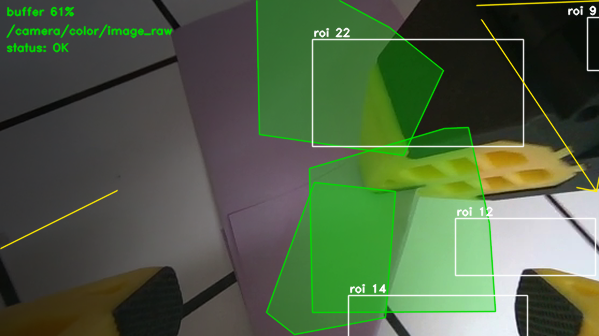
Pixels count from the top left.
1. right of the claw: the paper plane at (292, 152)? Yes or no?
no
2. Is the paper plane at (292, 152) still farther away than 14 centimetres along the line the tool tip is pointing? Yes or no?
no
